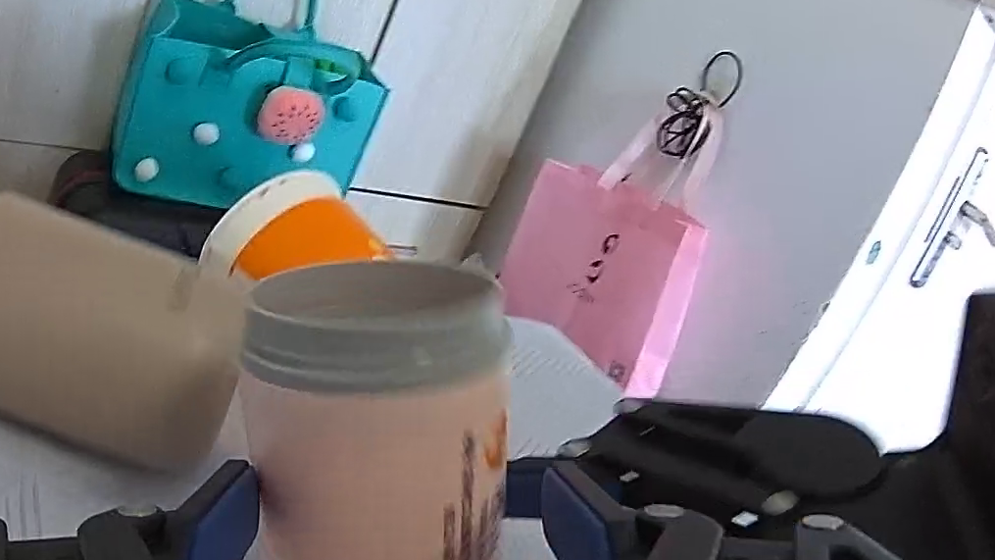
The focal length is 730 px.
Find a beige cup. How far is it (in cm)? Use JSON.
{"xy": [376, 370], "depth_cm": 12.8}
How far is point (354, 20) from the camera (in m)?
1.009
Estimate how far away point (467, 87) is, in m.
1.181
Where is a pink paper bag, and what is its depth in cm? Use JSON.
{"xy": [600, 260], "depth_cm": 103.2}
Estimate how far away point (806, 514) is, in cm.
16.4
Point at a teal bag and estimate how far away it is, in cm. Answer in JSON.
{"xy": [224, 105], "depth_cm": 78.2}
